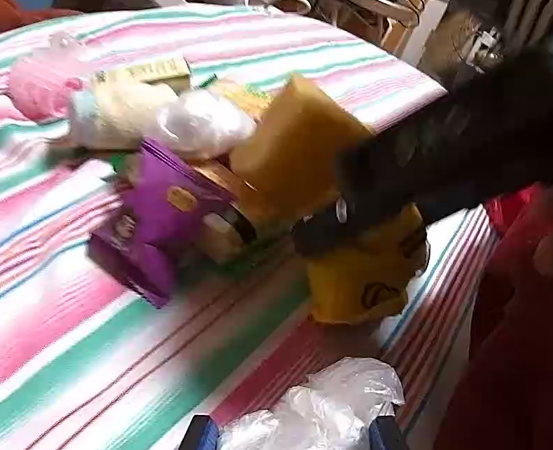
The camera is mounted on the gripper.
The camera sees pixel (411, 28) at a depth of 171 cm.
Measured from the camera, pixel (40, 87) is 25 cm away.
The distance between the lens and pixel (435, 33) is 196 cm.
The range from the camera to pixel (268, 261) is 21 cm.
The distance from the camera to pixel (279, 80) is 39 cm.
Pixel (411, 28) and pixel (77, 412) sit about 196 cm from each other.
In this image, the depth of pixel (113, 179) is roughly 23 cm.
